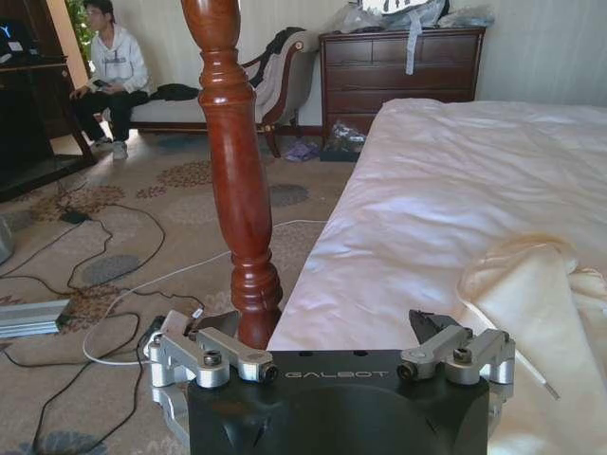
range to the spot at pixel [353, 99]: 2.92 m.
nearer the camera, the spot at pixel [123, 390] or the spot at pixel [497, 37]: The spot at pixel [123, 390].
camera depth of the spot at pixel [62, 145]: 3.26 m.
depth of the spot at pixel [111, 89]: 3.13 m.
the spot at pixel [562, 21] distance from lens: 2.76 m.
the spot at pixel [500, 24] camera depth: 2.86 m.
